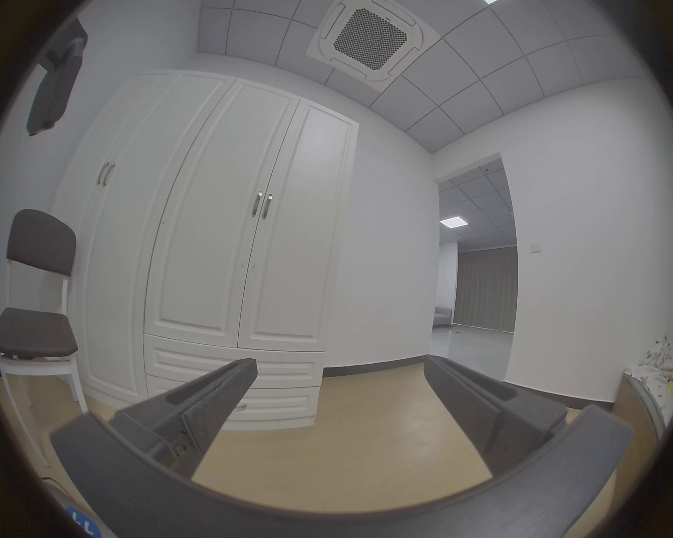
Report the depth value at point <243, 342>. 66.1 centimetres
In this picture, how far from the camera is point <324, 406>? 98.3 centimetres
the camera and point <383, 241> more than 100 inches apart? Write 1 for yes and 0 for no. 0
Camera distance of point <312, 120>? 83.0 centimetres
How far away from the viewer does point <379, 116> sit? 185.9 centimetres
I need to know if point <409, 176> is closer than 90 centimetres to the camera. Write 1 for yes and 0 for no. 0
